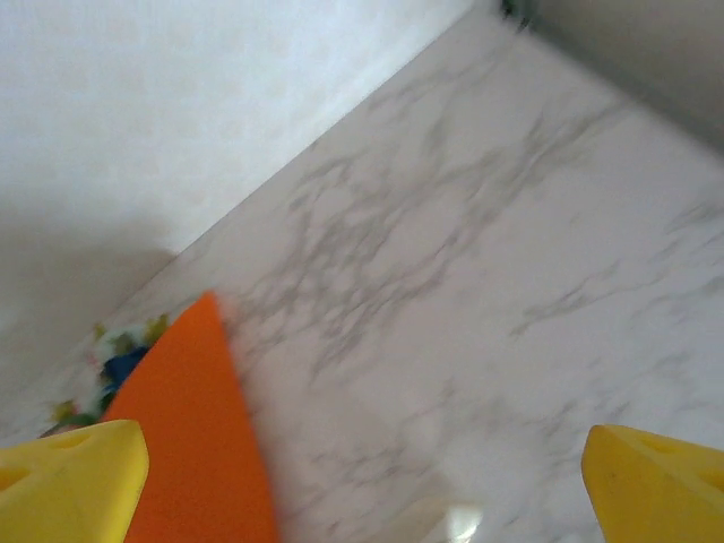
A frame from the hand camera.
the flowers @ (110, 364) → the spot at pixel (434, 273) length (cm):
34
lens-to-spot at pixel (264, 332) distance (cm):
48
the spot at pixel (50, 234)–the spot at pixel (597, 342) distance (cm):
56
